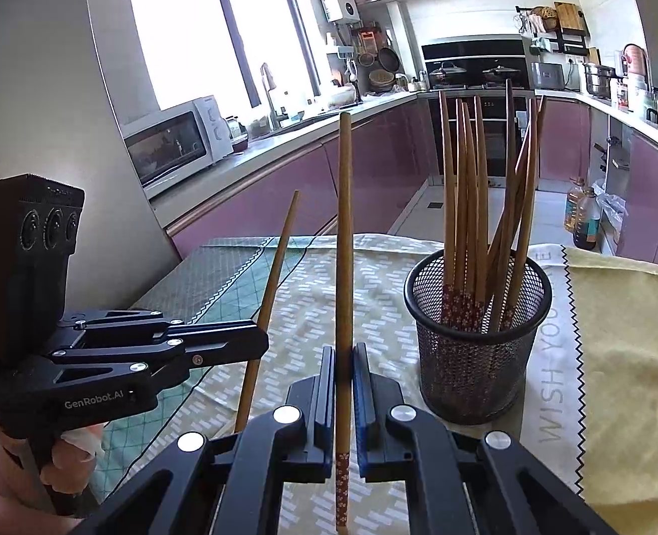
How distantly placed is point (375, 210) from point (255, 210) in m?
0.858

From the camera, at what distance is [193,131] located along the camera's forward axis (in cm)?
86.9

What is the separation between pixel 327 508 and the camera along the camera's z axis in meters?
0.157

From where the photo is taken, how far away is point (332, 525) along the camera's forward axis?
145 millimetres

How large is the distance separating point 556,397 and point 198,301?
0.439 meters

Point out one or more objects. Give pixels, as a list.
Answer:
- mesh holder (479,359)
- yellow cloth (639,359)
- slanted chopstick (279,259)

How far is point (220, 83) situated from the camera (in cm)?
144.0

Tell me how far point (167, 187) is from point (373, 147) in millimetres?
1076

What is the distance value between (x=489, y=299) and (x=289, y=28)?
99.10 inches

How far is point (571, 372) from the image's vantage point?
0.177 metres

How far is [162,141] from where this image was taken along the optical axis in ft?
2.626

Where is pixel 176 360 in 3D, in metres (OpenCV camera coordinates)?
(-0.068, 0.041, 0.120)

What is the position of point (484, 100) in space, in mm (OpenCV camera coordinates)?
(1103, -1216, 1769)

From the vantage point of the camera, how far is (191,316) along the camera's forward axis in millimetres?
388

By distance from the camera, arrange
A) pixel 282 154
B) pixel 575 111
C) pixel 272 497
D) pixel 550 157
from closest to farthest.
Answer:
pixel 272 497 → pixel 282 154 → pixel 575 111 → pixel 550 157

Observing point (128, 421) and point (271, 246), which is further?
point (271, 246)

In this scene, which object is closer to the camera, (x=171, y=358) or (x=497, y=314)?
(x=171, y=358)

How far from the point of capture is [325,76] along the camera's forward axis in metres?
2.070
